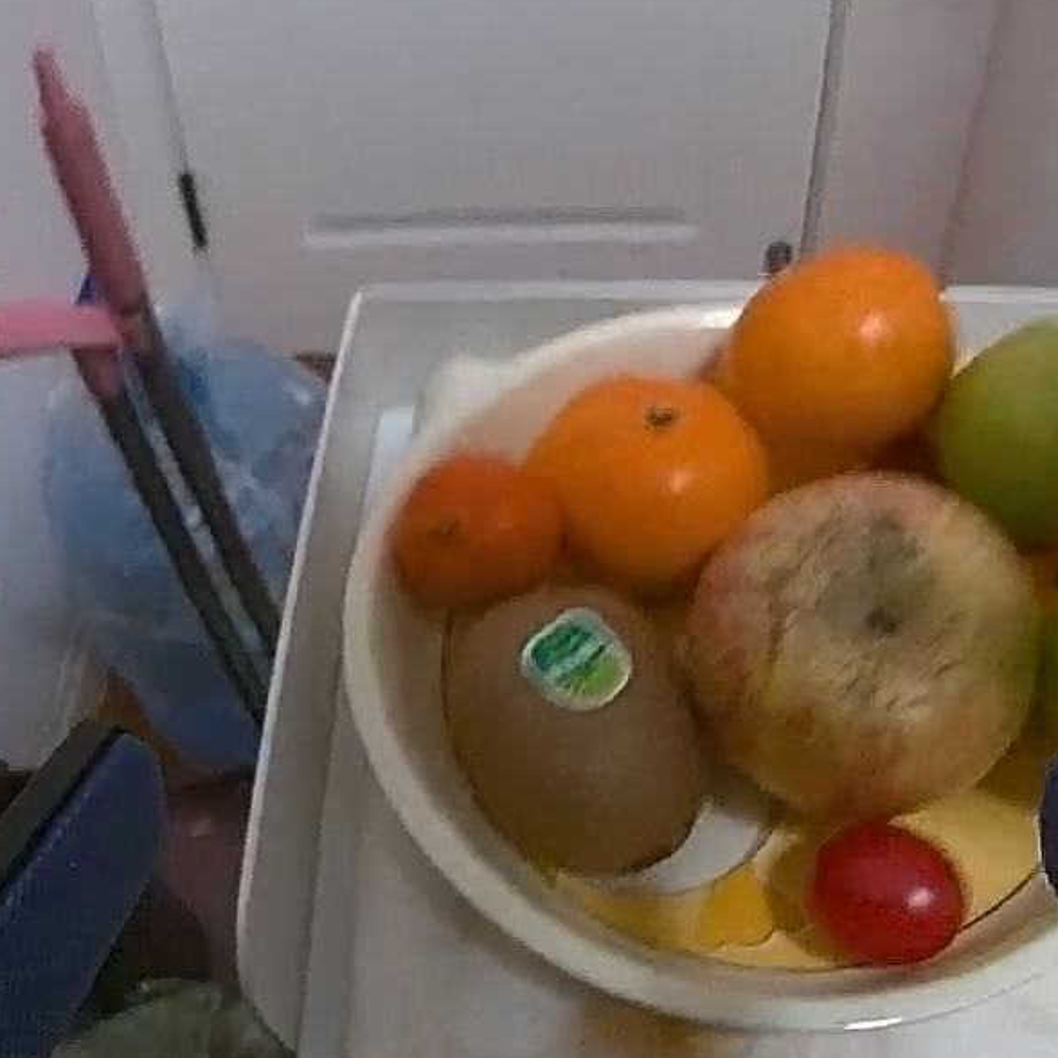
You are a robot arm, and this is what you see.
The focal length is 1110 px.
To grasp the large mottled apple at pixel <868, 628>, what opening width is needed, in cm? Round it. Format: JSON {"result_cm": 7}
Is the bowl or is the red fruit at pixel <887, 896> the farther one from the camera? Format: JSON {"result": "bowl"}
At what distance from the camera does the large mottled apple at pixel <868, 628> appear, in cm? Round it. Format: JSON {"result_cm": 20}
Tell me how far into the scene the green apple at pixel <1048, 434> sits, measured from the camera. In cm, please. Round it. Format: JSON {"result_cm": 23}
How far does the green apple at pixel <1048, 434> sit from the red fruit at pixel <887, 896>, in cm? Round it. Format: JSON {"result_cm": 11}
